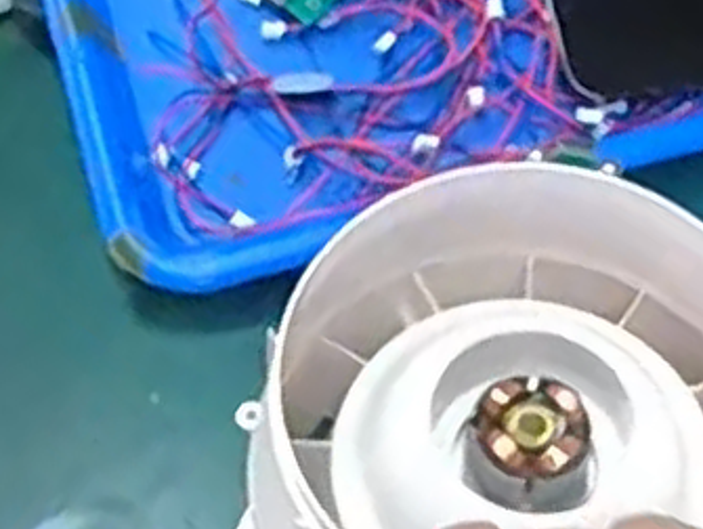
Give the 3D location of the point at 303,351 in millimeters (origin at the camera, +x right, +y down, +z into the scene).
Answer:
(-12, 22, 339)

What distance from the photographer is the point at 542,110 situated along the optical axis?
0.440 m

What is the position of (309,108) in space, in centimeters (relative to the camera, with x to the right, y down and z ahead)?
(-1.4, -5.2, 43.7)

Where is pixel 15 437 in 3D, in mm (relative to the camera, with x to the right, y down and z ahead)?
(-96, 50, 387)

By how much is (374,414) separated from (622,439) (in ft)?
0.197

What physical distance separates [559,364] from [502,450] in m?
0.027

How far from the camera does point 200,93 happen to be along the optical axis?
42.7cm

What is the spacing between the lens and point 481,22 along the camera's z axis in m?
0.446

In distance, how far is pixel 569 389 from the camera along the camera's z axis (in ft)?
1.041

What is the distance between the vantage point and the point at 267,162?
429 millimetres

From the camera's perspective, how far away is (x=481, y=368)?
31.8cm

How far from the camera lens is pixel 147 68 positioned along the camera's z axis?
430mm

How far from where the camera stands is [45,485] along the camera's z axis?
14.93 inches

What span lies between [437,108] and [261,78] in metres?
0.059

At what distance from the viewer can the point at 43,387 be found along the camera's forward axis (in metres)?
0.395
